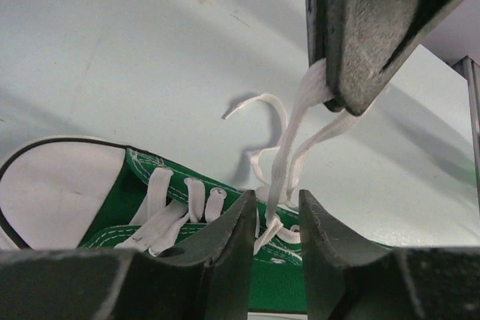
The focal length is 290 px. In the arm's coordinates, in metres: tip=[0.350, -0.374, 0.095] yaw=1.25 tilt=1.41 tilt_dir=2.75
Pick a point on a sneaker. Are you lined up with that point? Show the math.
Sneaker: pixel (83, 188)
Where the gripper would land, going straight down: (227, 235)
Error right in the image ≈ -0.092 m
Error up in the image ≈ 0.004 m
Image right, in the arm's axes = (cos(yaw), sin(yaw)) = (cos(1.25), sin(1.25)) = (0.315, 0.949)
Image up, in the arm's axes = (-sin(yaw), cos(yaw)) = (-0.949, 0.315)
Move = error right × image right + error up × image up = -0.092 × (0.315, 0.949) + 0.004 × (-0.949, 0.315) = (-0.033, -0.086) m
Target = tip + move = (0.350, -0.374) + (-0.033, -0.086) = (0.317, -0.460) m
Distance to move = √((-0.033)² + (-0.086)²) = 0.092 m
Lined up (within 0.02 m)? 0.092 ≥ 0.02, so no
